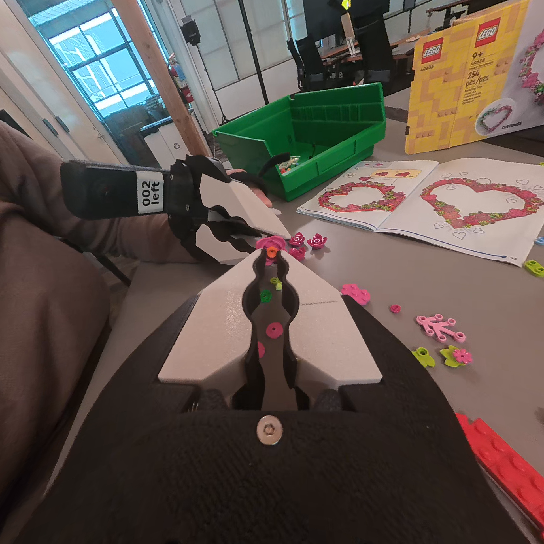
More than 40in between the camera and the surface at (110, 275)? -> Yes
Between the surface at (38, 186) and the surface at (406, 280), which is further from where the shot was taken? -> The surface at (38, 186)
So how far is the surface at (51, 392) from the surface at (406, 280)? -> 13.3in
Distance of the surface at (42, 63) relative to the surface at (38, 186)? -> 159.5in
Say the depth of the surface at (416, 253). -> 9.0in
